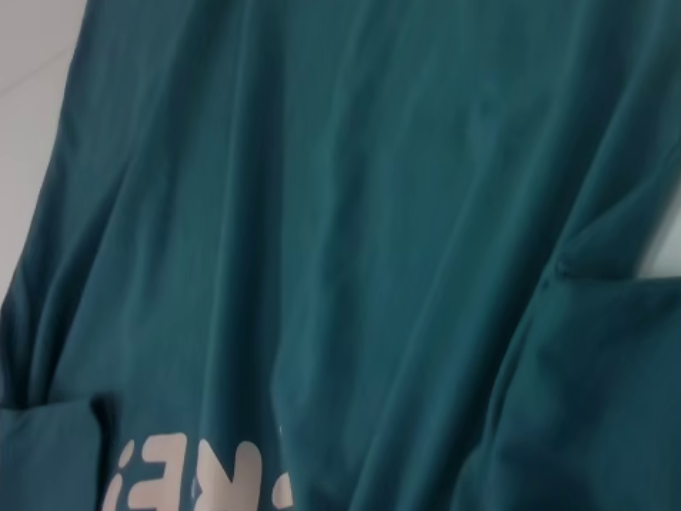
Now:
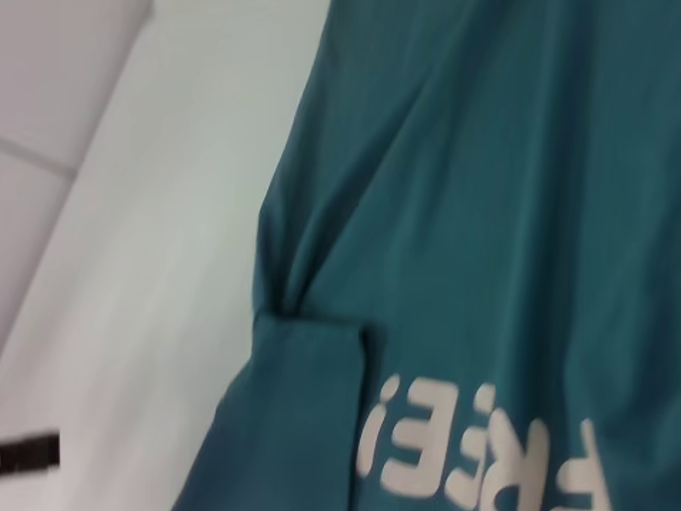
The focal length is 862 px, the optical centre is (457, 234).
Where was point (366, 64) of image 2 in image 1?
[98, 137]
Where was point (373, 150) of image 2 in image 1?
[101, 217]
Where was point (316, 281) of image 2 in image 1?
[59, 364]
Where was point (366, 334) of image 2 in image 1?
[100, 406]
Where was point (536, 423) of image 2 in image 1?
[243, 446]
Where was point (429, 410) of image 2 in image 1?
[161, 466]
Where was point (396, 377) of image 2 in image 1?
[131, 442]
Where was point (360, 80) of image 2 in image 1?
[94, 153]
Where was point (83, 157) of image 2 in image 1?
out of view
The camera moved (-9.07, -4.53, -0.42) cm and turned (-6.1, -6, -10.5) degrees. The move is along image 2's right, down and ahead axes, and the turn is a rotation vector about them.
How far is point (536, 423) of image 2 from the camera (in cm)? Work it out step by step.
Match in image 1: (243, 446)
Lens distortion: small
Corrected for the turn = (243, 446) rotated by (6.1, 6, 10.5) degrees = (314, 315)
Shift in x = 314 - 536 = -222 px
Pixels from centre = 314 - 457 = -143 px
Depth = (focal length * move right - pixels from centre * move ahead) / shift = (862 * (-9.07) - (-143) * (-0.42)) / (-222) = (-7818.34 - 60.06) / (-222) = -7878.4 / (-222) = 35.5 cm
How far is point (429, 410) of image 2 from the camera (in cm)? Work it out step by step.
Match in image 1: (161, 466)
Lens distortion: small
Corrected for the turn = (161, 466) rotated by (6.1, 6, 10.5) degrees = (236, 318)
Shift in x = 236 - 429 = -193 px
Pixels from centre = 236 - 457 = -221 px
Depth = (focal length * move right - pixels from centre * move ahead) / shift = (862 * (-9.07) - (-221) * (-0.42)) / (-193) = (-7818.34 - 92.82) / (-193) = -7911.16 / (-193) = 41.0 cm
